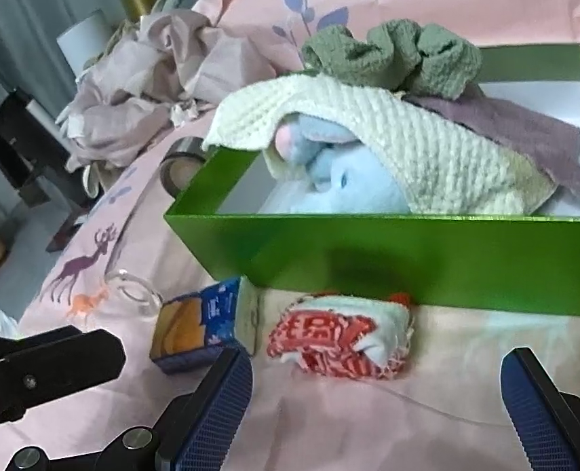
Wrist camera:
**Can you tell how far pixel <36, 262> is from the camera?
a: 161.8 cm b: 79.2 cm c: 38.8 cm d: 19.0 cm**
a

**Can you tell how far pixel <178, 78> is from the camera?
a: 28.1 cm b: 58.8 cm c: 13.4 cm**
b

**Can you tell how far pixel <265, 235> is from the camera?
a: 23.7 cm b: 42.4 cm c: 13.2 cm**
a

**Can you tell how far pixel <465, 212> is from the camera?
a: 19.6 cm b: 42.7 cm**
a

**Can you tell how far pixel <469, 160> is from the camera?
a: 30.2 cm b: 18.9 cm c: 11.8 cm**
b

